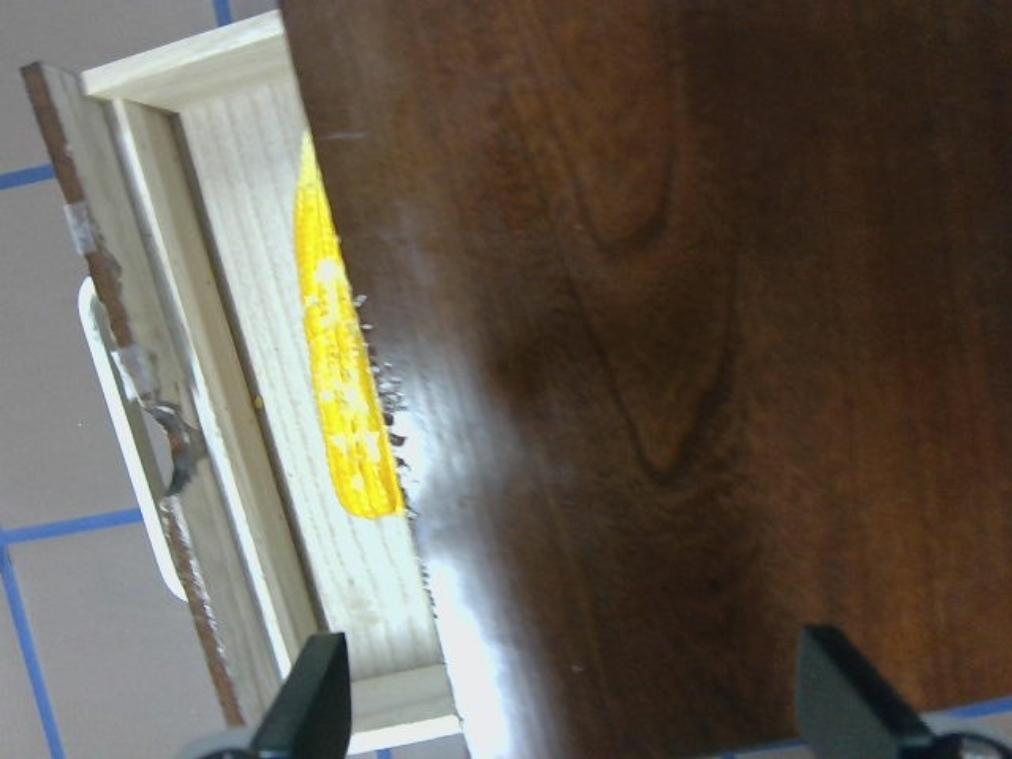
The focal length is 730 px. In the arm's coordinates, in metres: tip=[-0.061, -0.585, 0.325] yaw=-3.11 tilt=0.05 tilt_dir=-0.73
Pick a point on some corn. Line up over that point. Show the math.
Corn: at (359, 457)
Going straight down, the gripper lands at: (556, 505)
Gap right in the image ≈ -0.087 m
Gap up in the image ≈ 0.013 m
Image right, in the arm's axes = (cos(yaw), sin(yaw)) = (cos(-3.11), sin(-3.11)) = (-1.000, -0.032)
Image up, in the arm's axes = (-sin(yaw), cos(yaw)) = (0.032, -1.000)
Move = gap right * image right + gap up * image up = -0.087 * (-1.000, -0.032) + 0.013 * (0.032, -1.000) = (0.087, -0.010) m
Goal = tip + move = (-0.061, -0.585) + (0.087, -0.010) = (0.026, -0.595) m
Length of the move = sqrt(0.087^2 + (-0.010)^2) = 0.088 m
Lined up before the move (within 0.02 m)? 0.088 >= 0.02, so no
